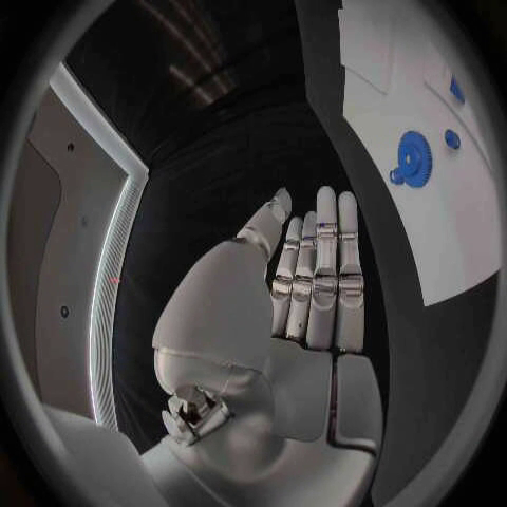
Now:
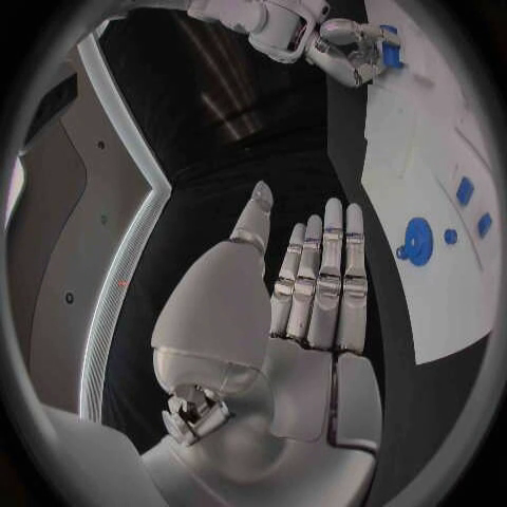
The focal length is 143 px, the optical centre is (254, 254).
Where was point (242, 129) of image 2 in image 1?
[214, 91]
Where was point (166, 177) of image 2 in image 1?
[141, 160]
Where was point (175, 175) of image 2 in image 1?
[150, 156]
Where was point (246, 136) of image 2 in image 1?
[219, 98]
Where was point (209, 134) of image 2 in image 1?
[180, 104]
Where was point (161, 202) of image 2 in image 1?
[139, 187]
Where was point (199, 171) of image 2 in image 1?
[174, 146]
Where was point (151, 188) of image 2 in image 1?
[127, 175]
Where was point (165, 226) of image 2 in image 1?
[146, 210]
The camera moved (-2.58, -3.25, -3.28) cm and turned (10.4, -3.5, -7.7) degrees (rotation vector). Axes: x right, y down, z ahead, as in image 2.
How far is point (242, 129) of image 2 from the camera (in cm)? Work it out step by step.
In image 1: (214, 91)
Lens distortion: too large to triangulate
Depth ≈ 102.3 cm
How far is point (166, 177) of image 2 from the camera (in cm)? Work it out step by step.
In image 1: (141, 160)
Lens distortion: too large to triangulate
Depth ≈ 158.7 cm
